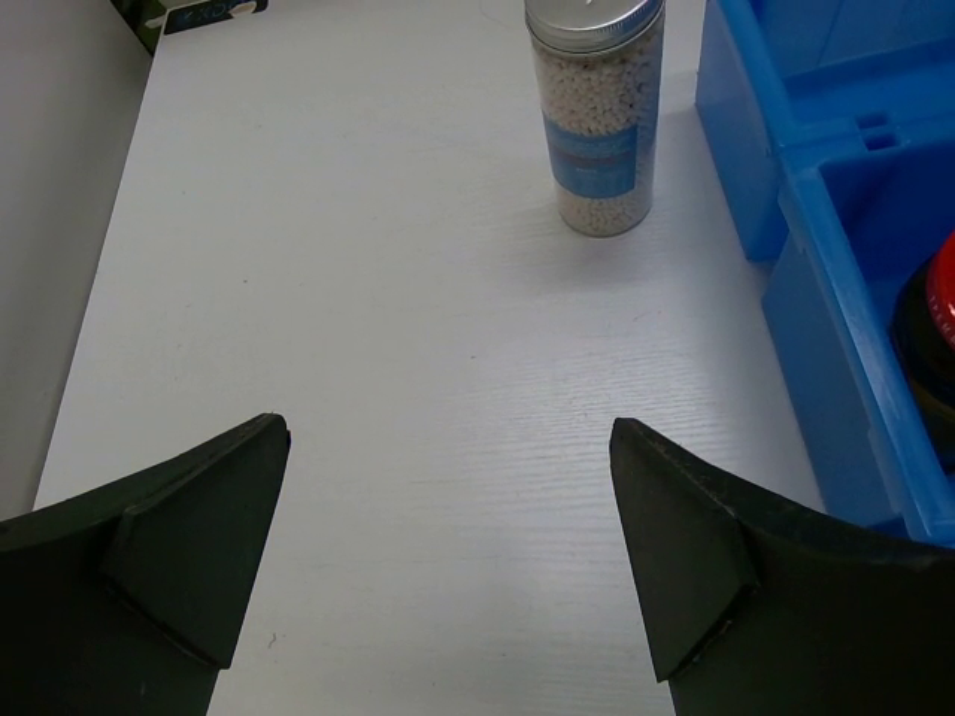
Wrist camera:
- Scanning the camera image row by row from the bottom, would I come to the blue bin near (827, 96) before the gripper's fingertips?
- no
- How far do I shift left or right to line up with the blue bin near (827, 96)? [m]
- 0.229m right
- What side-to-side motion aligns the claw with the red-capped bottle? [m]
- 0.153m right
